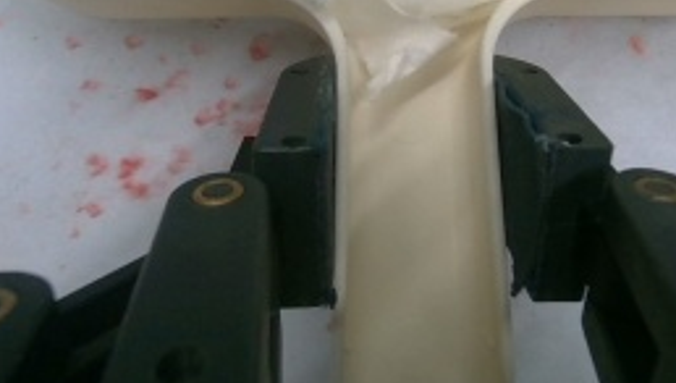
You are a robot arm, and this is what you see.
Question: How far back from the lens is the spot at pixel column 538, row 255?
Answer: about 3.0 inches

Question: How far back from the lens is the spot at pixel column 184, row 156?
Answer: about 4.6 inches

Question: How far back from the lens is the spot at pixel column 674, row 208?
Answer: about 2.5 inches

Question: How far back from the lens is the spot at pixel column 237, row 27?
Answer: about 4.6 inches

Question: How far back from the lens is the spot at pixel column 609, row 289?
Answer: about 2.7 inches

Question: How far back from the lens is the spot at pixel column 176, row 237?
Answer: about 2.5 inches

